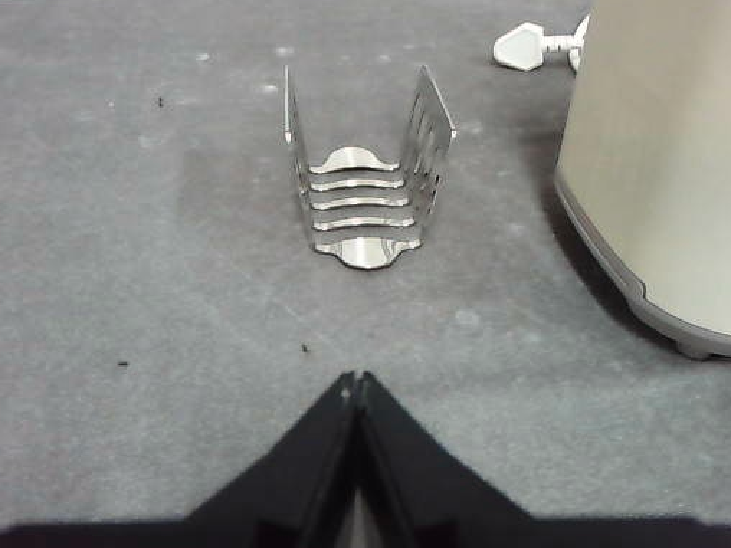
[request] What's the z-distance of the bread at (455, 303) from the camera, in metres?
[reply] This photo doesn't show any bread.
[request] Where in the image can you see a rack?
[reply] (364, 196)
